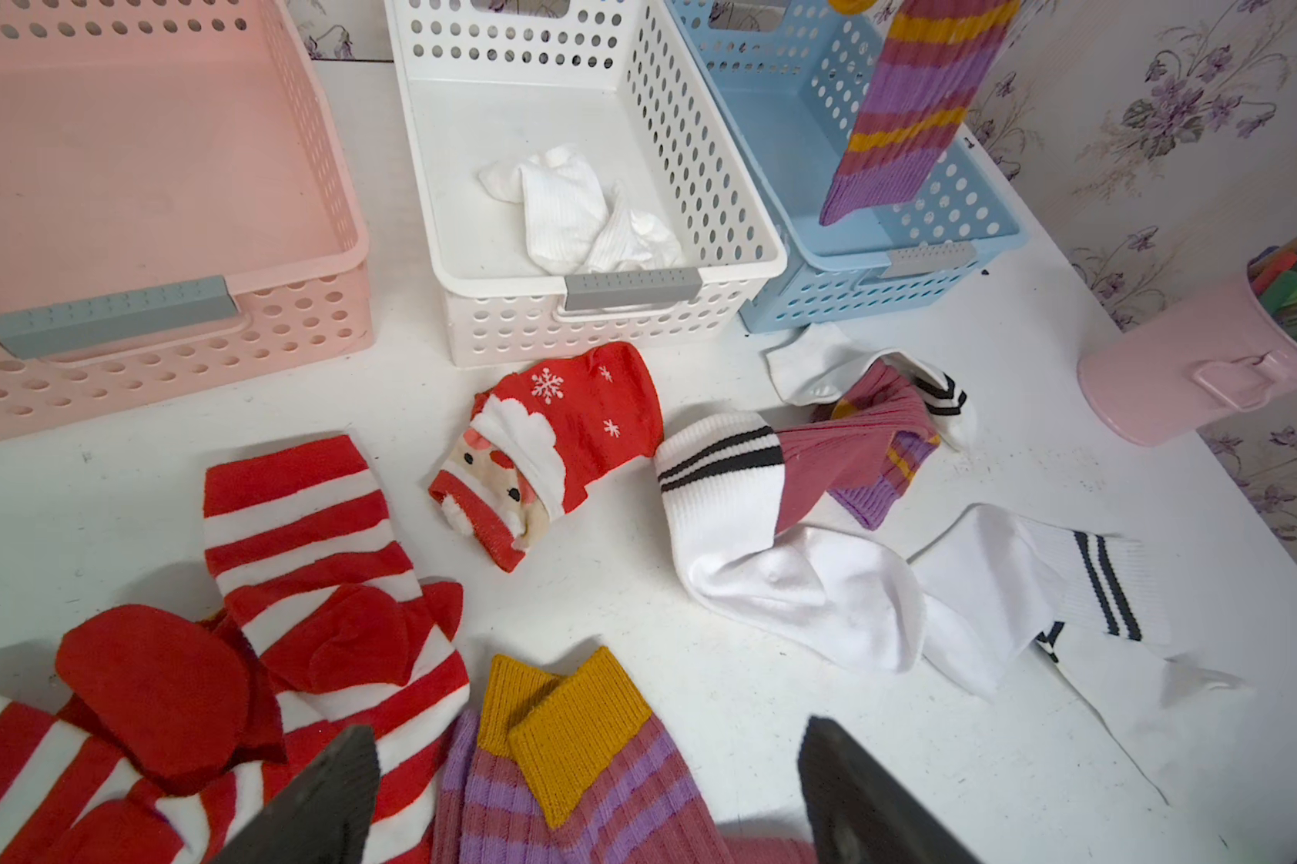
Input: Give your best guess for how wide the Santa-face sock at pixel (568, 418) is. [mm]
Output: Looks like 76 mm.
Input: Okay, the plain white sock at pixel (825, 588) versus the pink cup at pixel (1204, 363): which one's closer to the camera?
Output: It's the plain white sock.
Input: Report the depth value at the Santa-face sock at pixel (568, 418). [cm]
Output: About 31.9 cm.
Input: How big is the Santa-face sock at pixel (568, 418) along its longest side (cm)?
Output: Somewhere around 15.6 cm.
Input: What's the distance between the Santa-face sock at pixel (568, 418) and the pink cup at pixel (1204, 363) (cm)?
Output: 47.3 cm or so.
